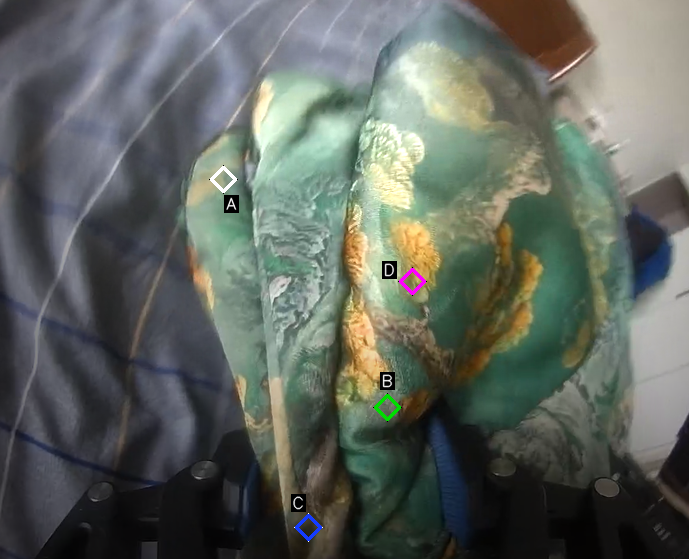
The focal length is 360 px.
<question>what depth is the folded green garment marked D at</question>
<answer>Estimated at 82mm.</answer>
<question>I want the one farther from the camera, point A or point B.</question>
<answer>It would be point A.</answer>
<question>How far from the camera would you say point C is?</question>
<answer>I'd estimate 71mm.</answer>
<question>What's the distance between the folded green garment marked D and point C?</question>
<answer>About 64mm, straight-line.</answer>
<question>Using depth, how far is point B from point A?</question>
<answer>About 87mm apart.</answer>
